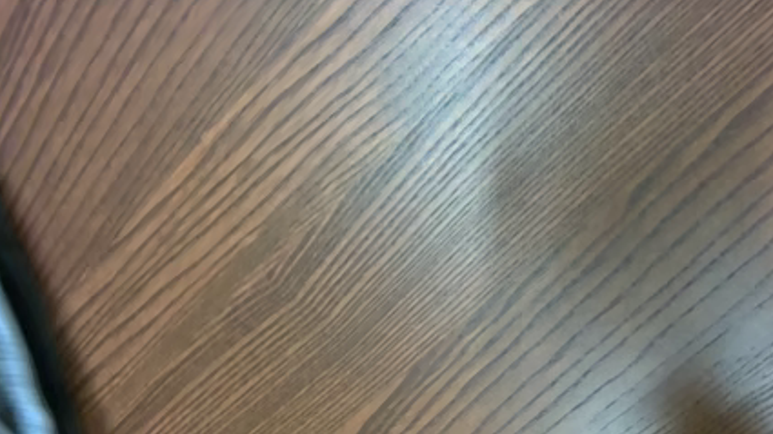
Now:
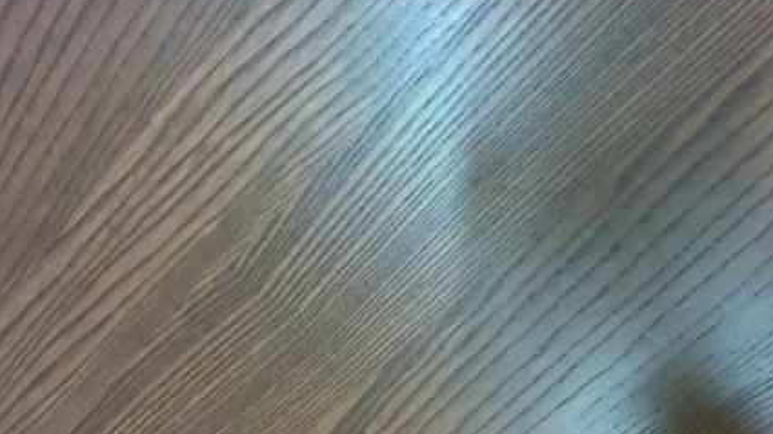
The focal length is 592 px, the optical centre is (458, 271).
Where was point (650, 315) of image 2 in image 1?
[660, 323]
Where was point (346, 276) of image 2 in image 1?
[376, 284]
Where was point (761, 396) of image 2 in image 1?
[766, 402]
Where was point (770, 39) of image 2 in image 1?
[770, 68]
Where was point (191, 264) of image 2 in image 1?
[233, 271]
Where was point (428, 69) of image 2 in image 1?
[455, 95]
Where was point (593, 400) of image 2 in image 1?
[606, 404]
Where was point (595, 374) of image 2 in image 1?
[608, 380]
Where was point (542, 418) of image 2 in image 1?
[558, 421]
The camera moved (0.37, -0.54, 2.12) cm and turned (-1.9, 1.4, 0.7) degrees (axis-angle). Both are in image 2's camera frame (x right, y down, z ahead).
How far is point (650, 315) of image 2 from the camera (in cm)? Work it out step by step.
Same point in image 1: (660, 323)
Lens distortion: small
Corrected for the turn = (660, 323) rotated by (1.9, -1.4, -0.7) degrees = (644, 301)
Parallax in y = 301 - 315 = -14 px
Pixels from centre = 301 - 271 = 30 px
Depth = (focal length × move down - pixels from centre × move ahead) / parallax = (592 × (-0.54) - 30 × 2.12) / (-14) = (-319.68 - 63.6) / (-14) = -383.28 / (-14) = 27.4 cm
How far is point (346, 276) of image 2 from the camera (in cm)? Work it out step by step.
Same point in image 1: (376, 284)
Lens distortion: small
Corrected for the turn = (376, 284) rotated by (1.9, -1.4, -0.7) degrees = (361, 265)
Parallax in x = 361 - 346 = 15 px
Pixels from centre = 361 - 458 = -97 px
Depth = (focal length × move right - pixels from centre × move ahead) / parallax = (592 × 0.37 - (-97) × 2.12) / 15 = (219.04 - (-205.64)) / 15 = 424.68 / 15 = 28.3 cm
